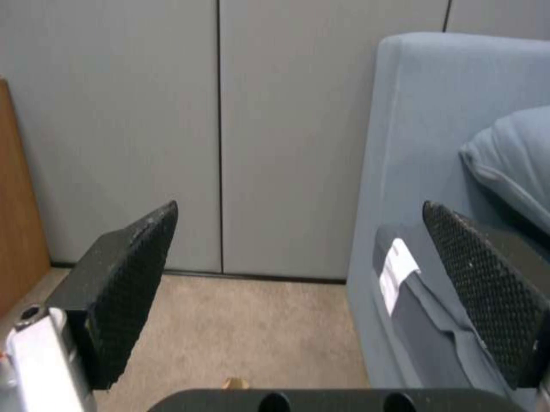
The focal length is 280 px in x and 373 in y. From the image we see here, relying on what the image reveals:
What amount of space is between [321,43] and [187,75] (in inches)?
13.73

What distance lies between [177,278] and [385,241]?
68.6cm

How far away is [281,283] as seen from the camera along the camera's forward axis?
3.086 feet

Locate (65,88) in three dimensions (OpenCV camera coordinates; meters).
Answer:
(-0.562, -0.241, 0.739)

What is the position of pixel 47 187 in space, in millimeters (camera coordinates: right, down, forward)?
(-690, -45, 834)

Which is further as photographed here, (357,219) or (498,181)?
(357,219)

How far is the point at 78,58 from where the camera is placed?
714 mm

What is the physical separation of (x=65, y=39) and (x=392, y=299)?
2.906 feet

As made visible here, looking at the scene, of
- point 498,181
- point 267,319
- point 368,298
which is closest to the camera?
point 498,181

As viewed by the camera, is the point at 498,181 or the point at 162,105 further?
the point at 162,105

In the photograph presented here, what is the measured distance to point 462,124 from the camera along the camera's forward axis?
1.892 feet

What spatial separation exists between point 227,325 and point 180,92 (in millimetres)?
498

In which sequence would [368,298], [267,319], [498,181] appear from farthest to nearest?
[267,319]
[368,298]
[498,181]

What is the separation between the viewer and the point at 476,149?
0.56 m

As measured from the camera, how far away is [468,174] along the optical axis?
1.964 feet

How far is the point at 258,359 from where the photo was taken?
705 mm

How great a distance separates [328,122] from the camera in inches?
29.74

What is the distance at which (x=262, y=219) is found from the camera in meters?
0.87

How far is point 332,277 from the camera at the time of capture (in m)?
0.93

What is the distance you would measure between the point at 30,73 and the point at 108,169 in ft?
0.83

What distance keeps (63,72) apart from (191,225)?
1.487 ft

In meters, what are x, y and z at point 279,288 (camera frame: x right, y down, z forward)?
(0.016, 0.201, 0.920)

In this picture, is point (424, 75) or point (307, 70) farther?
point (307, 70)
